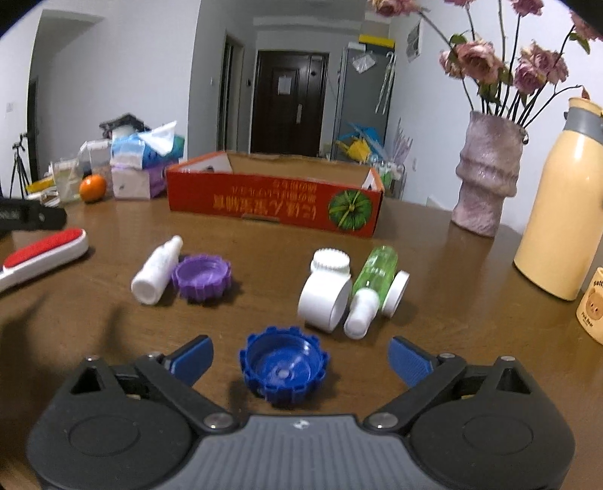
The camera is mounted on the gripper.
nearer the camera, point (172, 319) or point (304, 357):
point (304, 357)
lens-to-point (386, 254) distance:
27.1 cm
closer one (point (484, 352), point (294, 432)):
point (294, 432)
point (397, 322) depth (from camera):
23.4 cm
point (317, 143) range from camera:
438.5 cm
